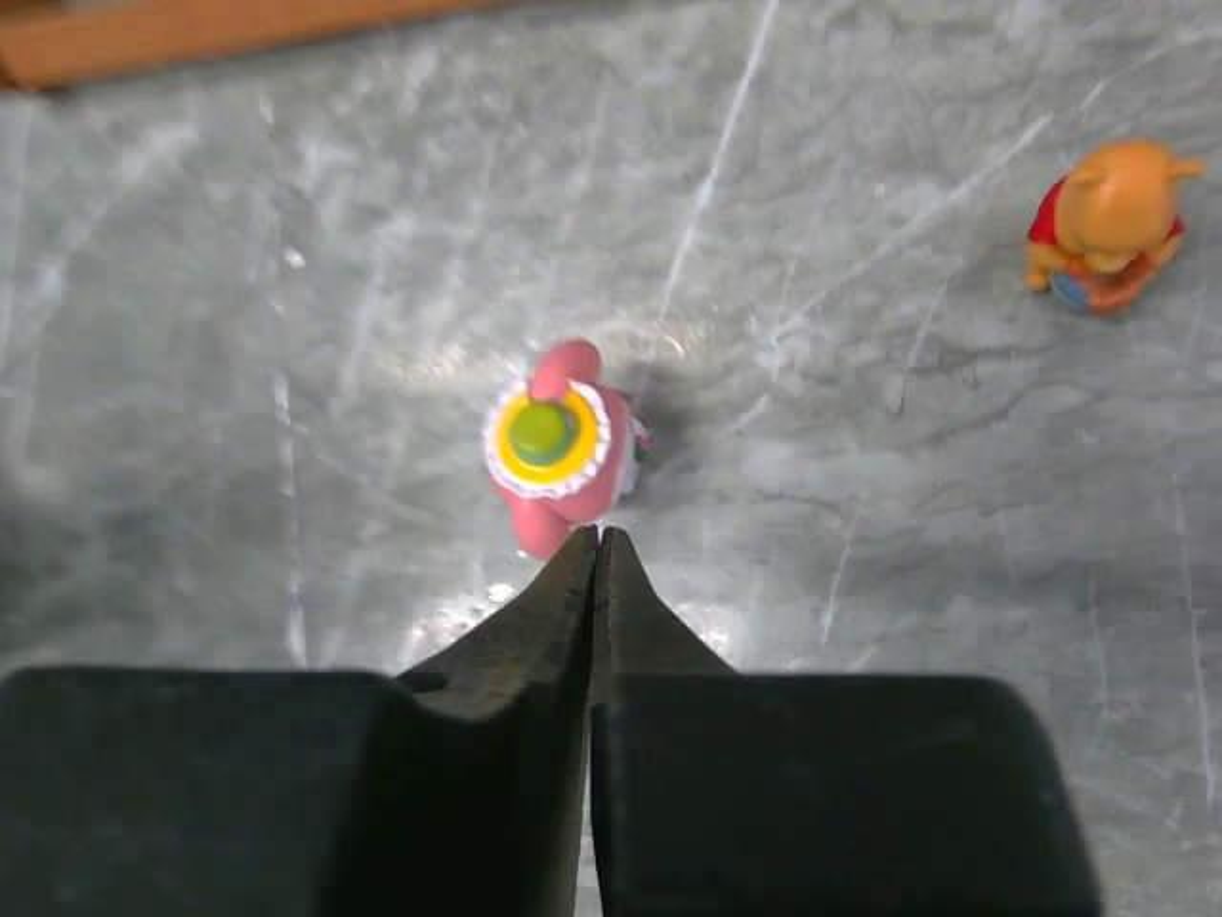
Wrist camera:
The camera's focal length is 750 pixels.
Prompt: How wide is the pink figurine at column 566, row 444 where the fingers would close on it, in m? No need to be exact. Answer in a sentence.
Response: The physical width of the pink figurine at column 566, row 444 comes out to 0.04m.

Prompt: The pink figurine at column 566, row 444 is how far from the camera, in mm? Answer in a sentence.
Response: Looking through the camera, the pink figurine at column 566, row 444 is about 188mm away.

